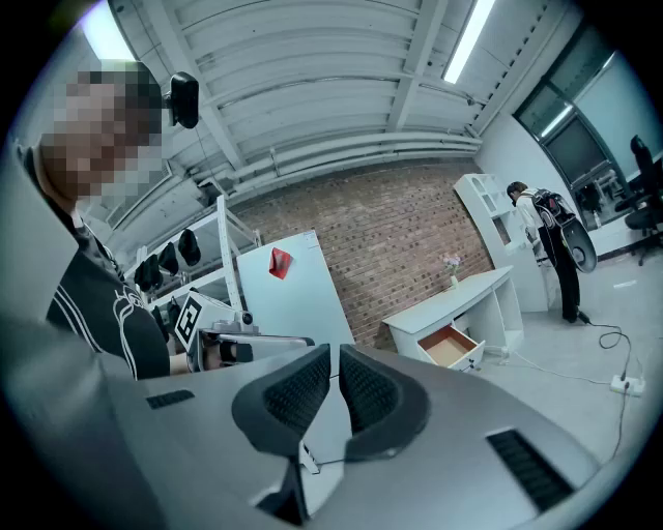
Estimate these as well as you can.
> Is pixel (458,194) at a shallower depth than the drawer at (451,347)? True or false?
false
